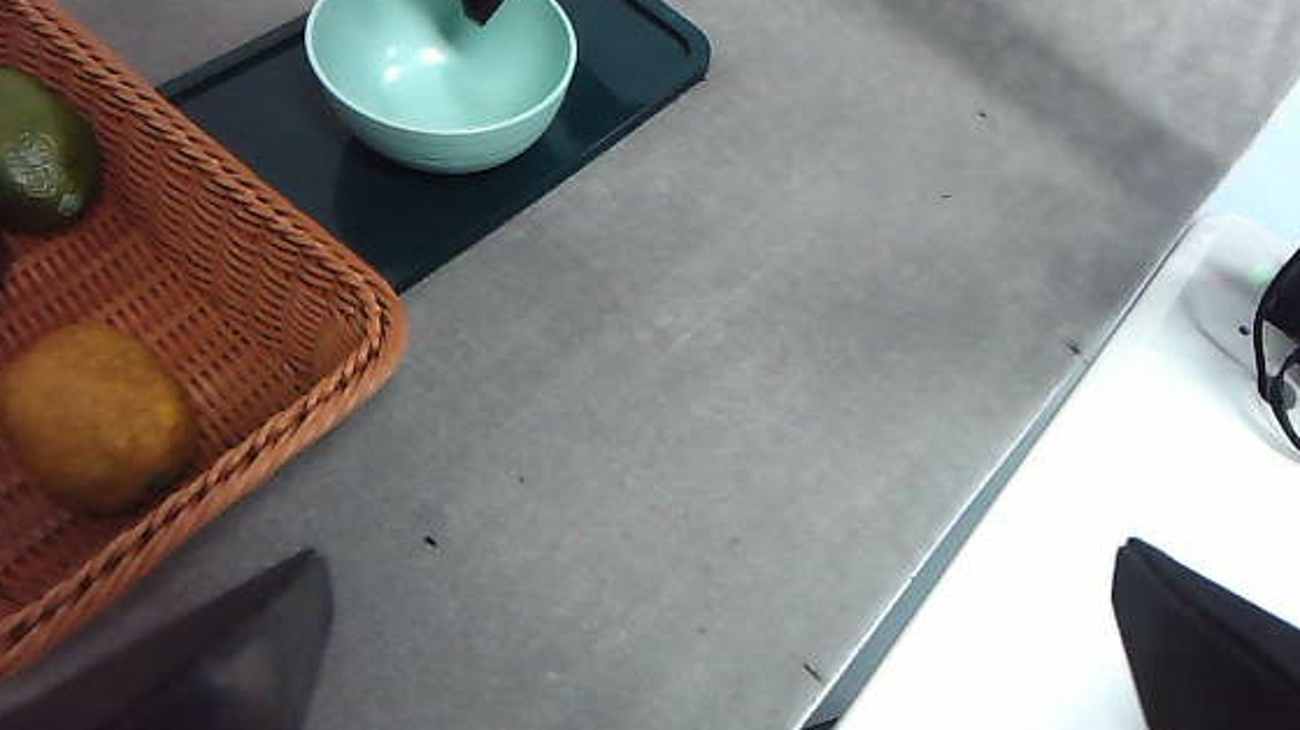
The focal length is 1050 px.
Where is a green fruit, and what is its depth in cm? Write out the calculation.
Location: (24, 145)
Edge pixels: (32, 77), (32, 228)
Apparent size = 228 − 77 = 151 px
Real size ≈ 6.1 cm
Distance from the camera = focal length × real size ÷ apparent size = 1050 × 6.1 ÷ 151 = 42.4 cm
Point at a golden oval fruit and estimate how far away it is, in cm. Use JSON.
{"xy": [94, 419], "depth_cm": 36.2}
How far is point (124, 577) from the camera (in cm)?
33.6
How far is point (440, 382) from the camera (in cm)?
45.5
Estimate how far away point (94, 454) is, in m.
0.360
